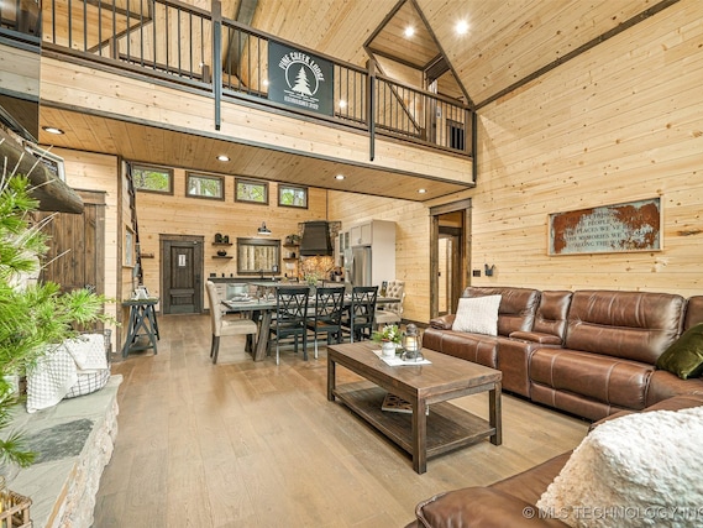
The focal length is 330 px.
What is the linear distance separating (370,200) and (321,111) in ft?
15.1

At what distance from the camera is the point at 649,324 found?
2.86 meters

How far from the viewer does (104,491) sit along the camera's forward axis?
6.11 feet

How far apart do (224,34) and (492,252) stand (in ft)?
28.2

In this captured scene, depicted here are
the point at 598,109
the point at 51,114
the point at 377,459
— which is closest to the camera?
the point at 377,459

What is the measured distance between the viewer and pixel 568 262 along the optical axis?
4219 millimetres

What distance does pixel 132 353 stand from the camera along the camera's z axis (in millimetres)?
4800

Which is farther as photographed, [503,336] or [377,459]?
[503,336]

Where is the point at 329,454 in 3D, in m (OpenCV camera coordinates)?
(-0.15, 1.27, 2.23)

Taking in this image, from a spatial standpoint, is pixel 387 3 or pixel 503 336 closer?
pixel 503 336

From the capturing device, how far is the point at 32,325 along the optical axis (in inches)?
26.7

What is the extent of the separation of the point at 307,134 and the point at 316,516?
3.82 metres

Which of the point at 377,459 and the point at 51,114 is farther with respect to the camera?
the point at 51,114

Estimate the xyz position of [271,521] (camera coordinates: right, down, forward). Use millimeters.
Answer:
(-399, 1274, 1659)

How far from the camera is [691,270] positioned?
3.20m

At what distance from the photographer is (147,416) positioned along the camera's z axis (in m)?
2.81

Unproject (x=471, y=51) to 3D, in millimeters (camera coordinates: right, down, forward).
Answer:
(1749, -3106, 4859)

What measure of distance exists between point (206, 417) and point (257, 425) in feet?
1.62

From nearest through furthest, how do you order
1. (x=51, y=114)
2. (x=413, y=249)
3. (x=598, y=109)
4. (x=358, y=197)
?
1. (x=51, y=114)
2. (x=598, y=109)
3. (x=413, y=249)
4. (x=358, y=197)

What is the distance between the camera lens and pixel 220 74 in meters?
3.62

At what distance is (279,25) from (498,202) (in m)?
5.88

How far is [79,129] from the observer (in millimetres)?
3509

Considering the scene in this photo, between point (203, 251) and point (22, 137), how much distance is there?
782cm
